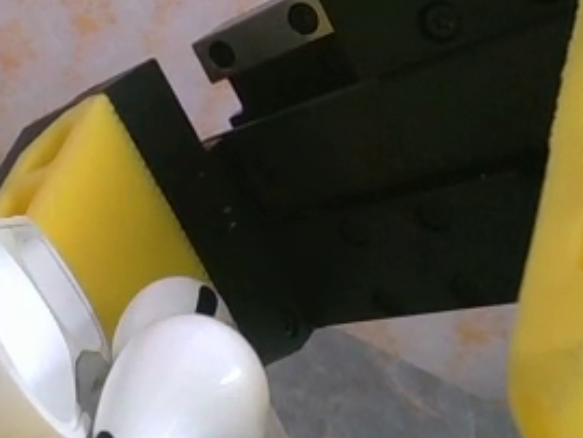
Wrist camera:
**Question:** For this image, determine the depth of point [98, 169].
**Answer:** 13.4 centimeters

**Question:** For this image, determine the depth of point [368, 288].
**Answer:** 16.1 centimeters

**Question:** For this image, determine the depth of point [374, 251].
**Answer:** 15.5 centimeters

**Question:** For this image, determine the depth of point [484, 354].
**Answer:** 74.8 centimeters

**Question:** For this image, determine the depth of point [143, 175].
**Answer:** 14.2 centimeters

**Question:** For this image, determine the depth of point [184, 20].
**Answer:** 74.2 centimeters

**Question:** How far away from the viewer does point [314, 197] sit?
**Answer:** 16.0 centimeters

